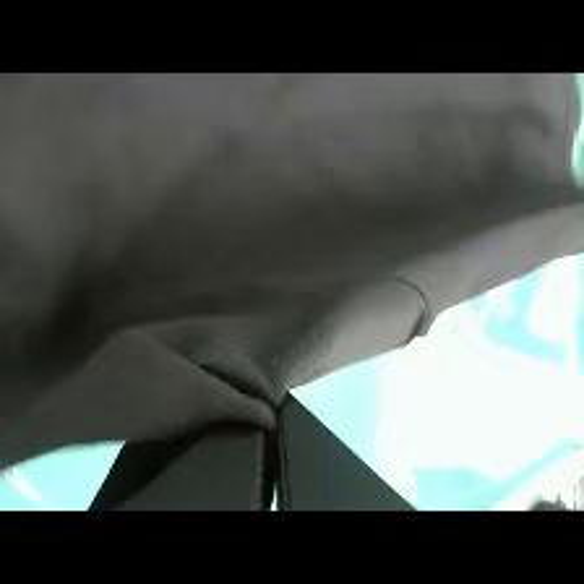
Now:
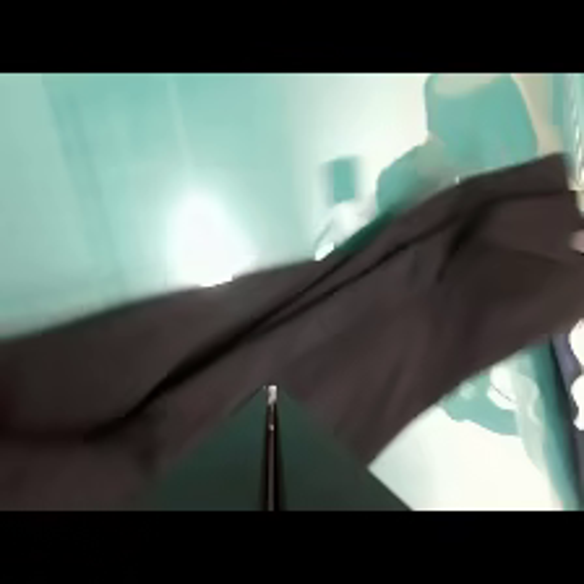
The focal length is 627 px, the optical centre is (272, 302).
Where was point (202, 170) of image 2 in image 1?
out of view
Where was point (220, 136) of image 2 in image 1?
out of view
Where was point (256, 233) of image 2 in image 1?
out of view
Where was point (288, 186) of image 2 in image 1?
out of view
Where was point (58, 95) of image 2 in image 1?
out of view
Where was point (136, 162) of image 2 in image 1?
out of view
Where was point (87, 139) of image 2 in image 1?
out of view
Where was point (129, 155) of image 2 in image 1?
out of view
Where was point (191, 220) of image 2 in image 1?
out of view
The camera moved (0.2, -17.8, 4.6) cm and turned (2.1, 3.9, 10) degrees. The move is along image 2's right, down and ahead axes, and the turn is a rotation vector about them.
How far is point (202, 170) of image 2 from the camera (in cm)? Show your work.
Match in image 1: out of view, so can't triangulate
Estimated depth: about 34.4 cm
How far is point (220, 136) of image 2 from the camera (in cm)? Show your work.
Match in image 1: out of view, so can't triangulate
Estimated depth: about 35.1 cm
